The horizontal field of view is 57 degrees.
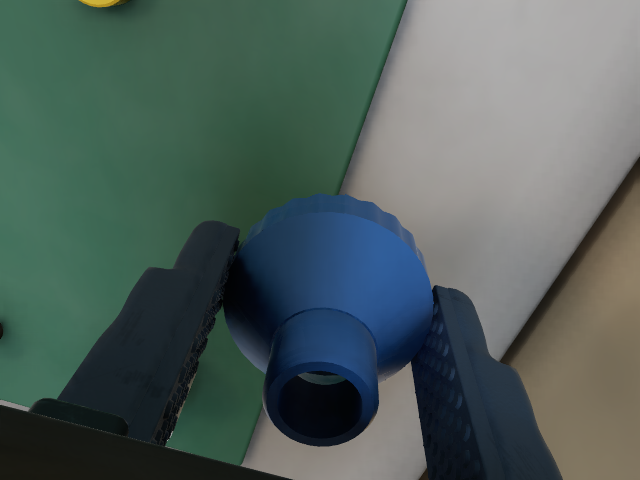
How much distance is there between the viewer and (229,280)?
0.138m

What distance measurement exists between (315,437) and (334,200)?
5.3 cm

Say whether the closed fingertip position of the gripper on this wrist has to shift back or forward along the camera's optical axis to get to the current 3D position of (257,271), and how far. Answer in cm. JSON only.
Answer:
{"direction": "back", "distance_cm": 2.2}

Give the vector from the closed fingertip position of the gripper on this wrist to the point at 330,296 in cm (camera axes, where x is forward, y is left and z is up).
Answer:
(-3.1, 0.0, 0.1)

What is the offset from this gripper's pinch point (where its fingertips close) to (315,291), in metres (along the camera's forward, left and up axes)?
(-0.031, 0.003, 0.002)

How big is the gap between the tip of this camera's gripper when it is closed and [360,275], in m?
0.029

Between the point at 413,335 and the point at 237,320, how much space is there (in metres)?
0.040

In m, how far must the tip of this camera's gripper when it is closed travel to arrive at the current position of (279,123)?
0.129

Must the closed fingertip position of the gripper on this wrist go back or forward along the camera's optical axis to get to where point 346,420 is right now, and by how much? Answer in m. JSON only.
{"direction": "back", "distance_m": 0.037}

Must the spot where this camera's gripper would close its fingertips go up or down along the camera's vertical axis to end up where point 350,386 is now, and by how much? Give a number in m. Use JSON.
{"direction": "down", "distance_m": 0.018}

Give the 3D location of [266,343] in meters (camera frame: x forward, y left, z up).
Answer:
(0.126, 0.011, -0.022)

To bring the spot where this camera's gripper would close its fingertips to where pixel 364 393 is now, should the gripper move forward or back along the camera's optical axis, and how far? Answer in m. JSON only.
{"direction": "back", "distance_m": 0.044}

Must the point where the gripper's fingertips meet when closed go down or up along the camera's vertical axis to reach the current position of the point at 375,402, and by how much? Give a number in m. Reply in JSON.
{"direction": "down", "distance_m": 0.018}

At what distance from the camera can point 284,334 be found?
0.117 metres

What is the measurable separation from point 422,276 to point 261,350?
0.130 ft

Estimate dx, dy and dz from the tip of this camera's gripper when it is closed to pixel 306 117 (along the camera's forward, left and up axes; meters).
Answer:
(0.108, 0.008, 0.066)

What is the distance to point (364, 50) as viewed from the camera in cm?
24.7

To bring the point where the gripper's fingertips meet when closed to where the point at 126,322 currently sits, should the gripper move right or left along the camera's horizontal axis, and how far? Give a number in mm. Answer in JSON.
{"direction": "left", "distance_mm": 35}

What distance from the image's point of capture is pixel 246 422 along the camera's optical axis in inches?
13.17

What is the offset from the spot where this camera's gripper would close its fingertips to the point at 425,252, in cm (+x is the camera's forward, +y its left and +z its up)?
(14.1, -5.0, 0.6)
